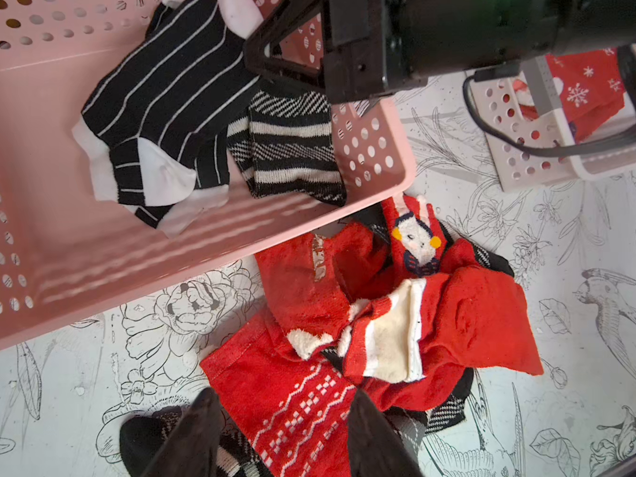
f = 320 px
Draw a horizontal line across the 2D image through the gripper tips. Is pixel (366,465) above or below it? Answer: below
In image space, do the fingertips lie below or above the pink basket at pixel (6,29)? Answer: below
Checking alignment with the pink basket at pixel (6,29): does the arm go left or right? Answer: left
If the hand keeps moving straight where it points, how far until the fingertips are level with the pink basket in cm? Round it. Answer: 20 centimeters
